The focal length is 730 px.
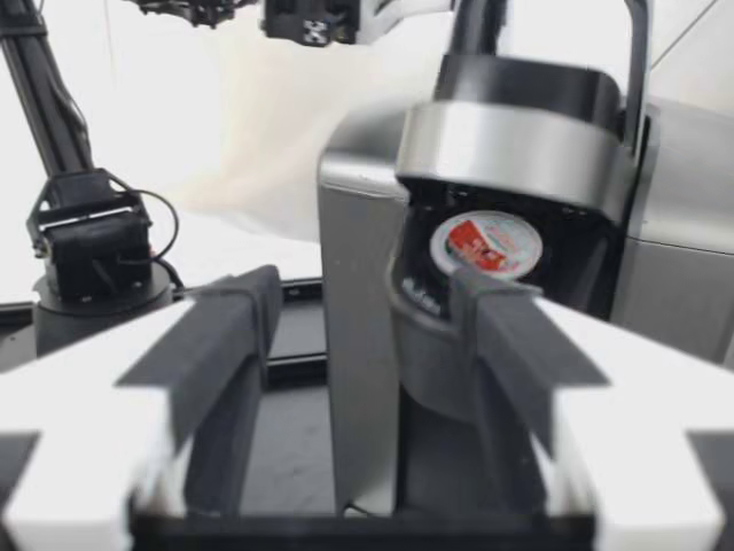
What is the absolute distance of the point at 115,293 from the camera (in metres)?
0.63

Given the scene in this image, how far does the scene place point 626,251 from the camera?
1.191 ft

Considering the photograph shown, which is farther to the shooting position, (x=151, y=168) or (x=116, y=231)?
(x=151, y=168)

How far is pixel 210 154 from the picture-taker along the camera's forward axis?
965 mm

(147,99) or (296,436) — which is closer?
(296,436)

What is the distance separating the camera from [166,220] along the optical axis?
3.284 feet

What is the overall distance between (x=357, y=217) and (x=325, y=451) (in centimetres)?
28.0

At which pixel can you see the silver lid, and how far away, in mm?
(516, 142), 290 mm

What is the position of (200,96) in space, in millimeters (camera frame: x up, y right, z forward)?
(240, -207, 925)

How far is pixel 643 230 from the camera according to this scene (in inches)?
14.04

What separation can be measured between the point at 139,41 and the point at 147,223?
37.6 centimetres

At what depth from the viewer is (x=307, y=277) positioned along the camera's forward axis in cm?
86.1

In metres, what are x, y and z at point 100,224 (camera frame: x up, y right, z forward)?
(0.051, -0.217, 0.602)

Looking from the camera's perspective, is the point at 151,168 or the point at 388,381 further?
the point at 151,168

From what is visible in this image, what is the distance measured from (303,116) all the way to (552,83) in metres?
0.67

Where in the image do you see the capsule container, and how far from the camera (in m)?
(420, 343), 0.327 m

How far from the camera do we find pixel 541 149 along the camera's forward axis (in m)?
0.29

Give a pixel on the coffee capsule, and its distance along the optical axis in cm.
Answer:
[485, 245], 31.1 cm

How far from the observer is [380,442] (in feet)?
1.58

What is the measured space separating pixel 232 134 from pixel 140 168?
0.469ft
